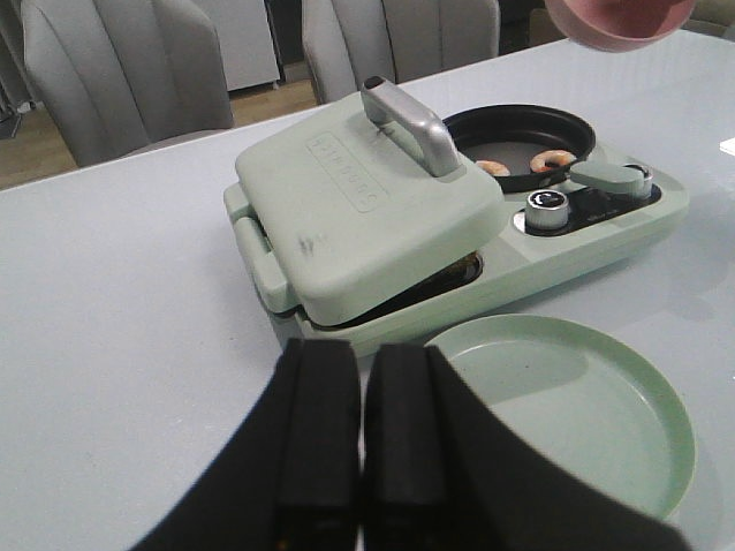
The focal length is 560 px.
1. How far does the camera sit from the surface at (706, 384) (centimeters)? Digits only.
40
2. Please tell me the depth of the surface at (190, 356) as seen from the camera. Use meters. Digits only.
0.48
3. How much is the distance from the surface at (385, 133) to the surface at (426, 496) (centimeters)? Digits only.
44
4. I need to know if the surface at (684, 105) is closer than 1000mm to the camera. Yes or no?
yes
